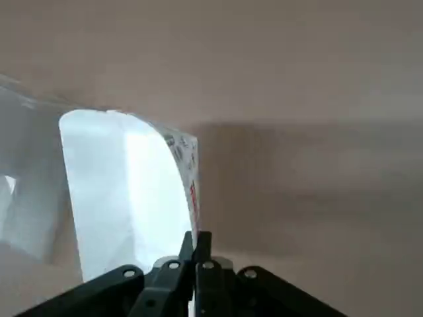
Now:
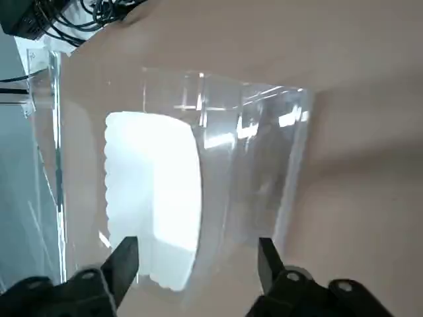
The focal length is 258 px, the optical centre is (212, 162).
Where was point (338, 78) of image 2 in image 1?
[89, 95]
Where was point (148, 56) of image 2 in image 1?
out of view
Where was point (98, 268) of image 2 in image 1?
on the gripper
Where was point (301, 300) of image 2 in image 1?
on the gripper
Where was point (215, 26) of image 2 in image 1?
out of view
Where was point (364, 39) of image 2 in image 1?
[111, 67]
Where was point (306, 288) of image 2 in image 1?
on the gripper
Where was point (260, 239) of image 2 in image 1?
on the gripper
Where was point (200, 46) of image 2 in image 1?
out of view
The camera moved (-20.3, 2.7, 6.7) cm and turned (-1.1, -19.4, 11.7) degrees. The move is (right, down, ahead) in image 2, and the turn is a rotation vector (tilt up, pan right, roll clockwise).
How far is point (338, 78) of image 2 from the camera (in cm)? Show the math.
In image 1: (89, 95)
Lens distortion: small
Without the rotation = (89, 95) rotated by (1.1, 19.4, -11.7) degrees = (174, 112)
Disparity in x = 174 − 338 = -164 px
Pixels from centre = 174 − 212 = -38 px
Depth = (focal length × move right − pixels from centre × move ahead) / disparity = (258 × (-20.3) − (-38) × 6.7) / (-164) = (-5237.4 − (-254.6)) / (-164) = -4982.8 / (-164) = 30.4 cm
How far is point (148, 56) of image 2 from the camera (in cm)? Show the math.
In image 1: out of view, so can't triangulate
Estimated depth ≈ 41.7 cm
